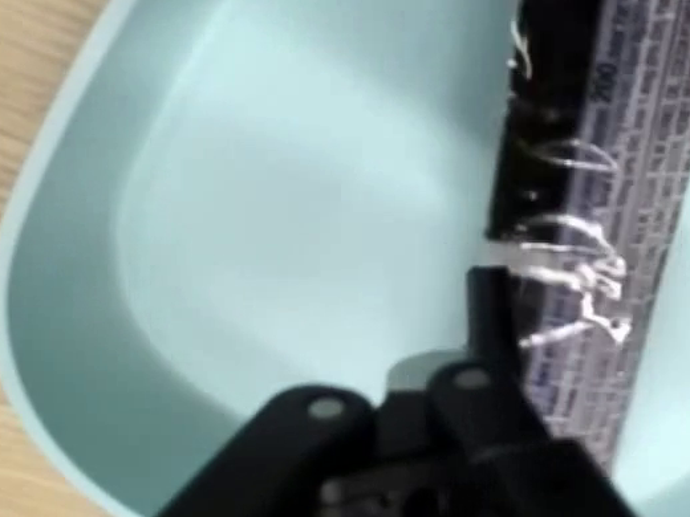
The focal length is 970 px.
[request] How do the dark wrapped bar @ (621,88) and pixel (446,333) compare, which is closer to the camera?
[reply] dark wrapped bar @ (621,88)
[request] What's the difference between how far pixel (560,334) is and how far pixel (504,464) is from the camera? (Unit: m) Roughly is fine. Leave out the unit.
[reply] 0.07
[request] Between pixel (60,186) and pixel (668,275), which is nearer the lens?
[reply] pixel (60,186)
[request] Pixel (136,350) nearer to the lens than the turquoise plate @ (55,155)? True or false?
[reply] False
